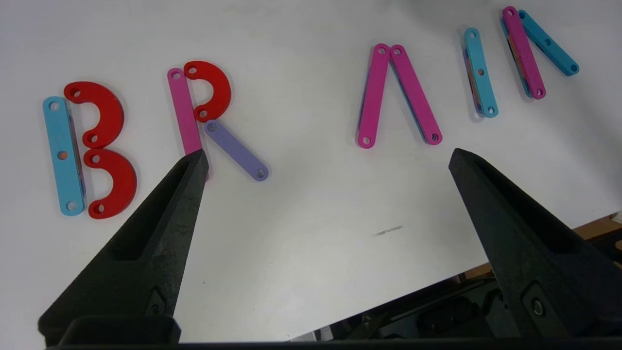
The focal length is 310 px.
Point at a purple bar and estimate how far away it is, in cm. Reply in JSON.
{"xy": [235, 150], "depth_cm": 33.9}
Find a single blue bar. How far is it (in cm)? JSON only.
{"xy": [480, 73], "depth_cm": 40.0}
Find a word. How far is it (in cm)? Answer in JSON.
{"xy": [374, 97], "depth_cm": 36.5}
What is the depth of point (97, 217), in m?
0.31
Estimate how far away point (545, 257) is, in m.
0.08
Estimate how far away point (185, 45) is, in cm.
35.2
